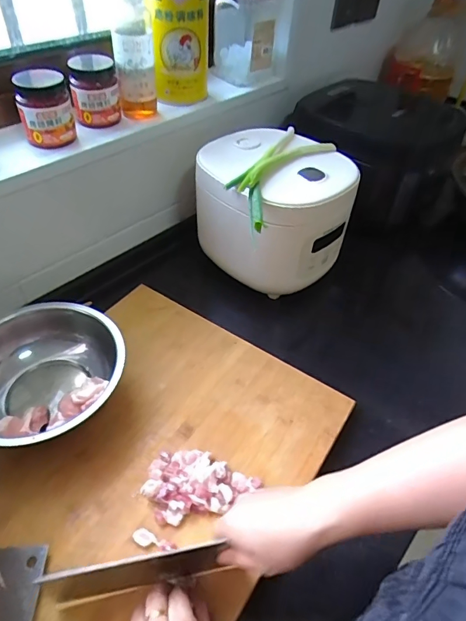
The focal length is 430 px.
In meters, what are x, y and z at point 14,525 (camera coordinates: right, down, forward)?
(-0.226, 0.223, 0.445)

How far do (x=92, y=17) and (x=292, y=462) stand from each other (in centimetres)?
90.1

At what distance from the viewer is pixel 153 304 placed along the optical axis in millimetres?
682

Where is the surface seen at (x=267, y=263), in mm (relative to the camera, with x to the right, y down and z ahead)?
(53, -72, 654)

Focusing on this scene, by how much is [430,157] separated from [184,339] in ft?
1.787

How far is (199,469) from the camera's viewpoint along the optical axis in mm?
488

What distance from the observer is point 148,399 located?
55.8cm

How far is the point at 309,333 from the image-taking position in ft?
3.405

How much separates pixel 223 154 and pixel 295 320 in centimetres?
47.9

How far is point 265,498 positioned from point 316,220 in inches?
14.58

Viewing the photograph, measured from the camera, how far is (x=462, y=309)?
97.2 centimetres

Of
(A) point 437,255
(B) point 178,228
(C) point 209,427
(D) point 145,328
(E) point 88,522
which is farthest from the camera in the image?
(A) point 437,255

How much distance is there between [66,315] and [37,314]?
0.036 metres

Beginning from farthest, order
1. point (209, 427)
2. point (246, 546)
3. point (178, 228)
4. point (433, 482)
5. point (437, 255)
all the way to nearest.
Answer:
1. point (437, 255)
2. point (178, 228)
3. point (209, 427)
4. point (246, 546)
5. point (433, 482)

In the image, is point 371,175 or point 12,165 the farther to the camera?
point 371,175

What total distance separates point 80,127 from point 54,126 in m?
0.068

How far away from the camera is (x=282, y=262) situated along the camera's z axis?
0.645m

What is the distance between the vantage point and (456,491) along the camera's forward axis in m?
0.310

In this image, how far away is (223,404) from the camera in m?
0.559

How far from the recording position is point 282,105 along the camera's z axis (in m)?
0.931

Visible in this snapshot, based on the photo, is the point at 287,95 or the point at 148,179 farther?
the point at 287,95

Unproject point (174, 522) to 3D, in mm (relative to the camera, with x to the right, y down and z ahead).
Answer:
(-62, 224, 455)

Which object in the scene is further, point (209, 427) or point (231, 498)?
point (209, 427)
